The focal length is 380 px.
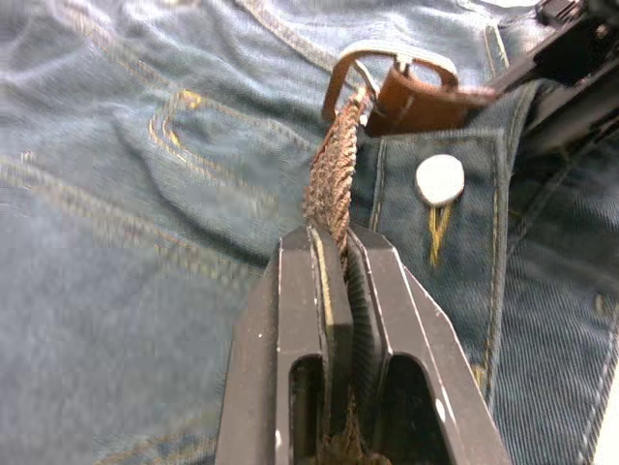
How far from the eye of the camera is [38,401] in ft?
0.395

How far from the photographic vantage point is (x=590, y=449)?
113 millimetres

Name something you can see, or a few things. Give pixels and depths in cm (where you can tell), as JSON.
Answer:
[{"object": "braided belt", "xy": [330, 183], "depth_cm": 9.9}, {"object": "buckle", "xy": [388, 74]}]

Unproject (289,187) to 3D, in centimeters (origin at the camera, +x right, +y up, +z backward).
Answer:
(-0.8, 1.9, -16.5)

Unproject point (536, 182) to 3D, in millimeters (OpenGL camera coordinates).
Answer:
(97, 21, -160)

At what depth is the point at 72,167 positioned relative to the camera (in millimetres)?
174

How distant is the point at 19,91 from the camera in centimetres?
20.1

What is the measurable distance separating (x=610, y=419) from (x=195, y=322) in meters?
0.144

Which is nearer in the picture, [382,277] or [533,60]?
[382,277]

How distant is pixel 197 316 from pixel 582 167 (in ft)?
0.555

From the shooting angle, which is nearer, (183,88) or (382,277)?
(382,277)

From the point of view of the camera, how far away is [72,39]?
0.222m

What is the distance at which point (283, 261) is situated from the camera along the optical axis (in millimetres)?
71

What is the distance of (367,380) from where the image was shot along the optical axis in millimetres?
62

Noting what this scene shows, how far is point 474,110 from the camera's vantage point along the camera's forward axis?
13.5 centimetres

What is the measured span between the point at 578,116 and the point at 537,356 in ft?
0.273

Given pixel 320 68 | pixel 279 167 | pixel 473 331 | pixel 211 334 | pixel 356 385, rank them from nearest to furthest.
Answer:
pixel 356 385, pixel 473 331, pixel 211 334, pixel 279 167, pixel 320 68

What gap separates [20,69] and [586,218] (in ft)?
0.961
